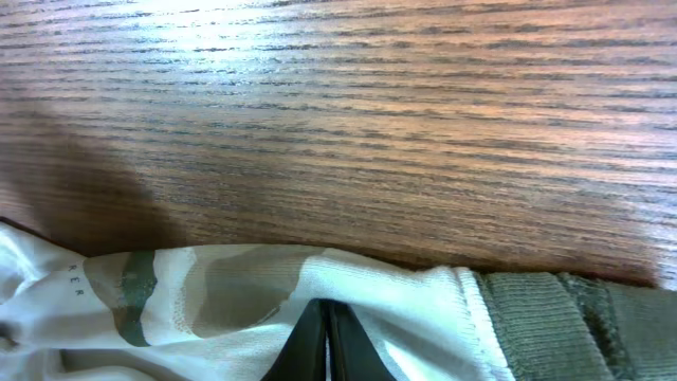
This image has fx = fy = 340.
Tell me the distance from the viewpoint to pixel column 232, row 295. Answer in metres. Answer in JSON. -> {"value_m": 0.096}
Say which is more distant from the camera: pixel column 58, row 193 or pixel column 547, row 356. Answer in JSON. -> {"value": "pixel column 58, row 193"}
which one is more distant pixel column 99, row 78 or pixel column 629, row 305
Answer in JSON. -> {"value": "pixel column 99, row 78"}
So is pixel column 197, row 344 further from the camera than 0.079 meters, would you say? Answer in JSON. -> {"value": true}
Estimate depth: pixel column 285, row 245. Answer in metres. Answer in JSON. -> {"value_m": 0.097}
Please determine how far apart pixel column 99, row 78 and pixel column 629, row 305 are. Answer in metres. Answer in JSON. -> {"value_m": 0.143}
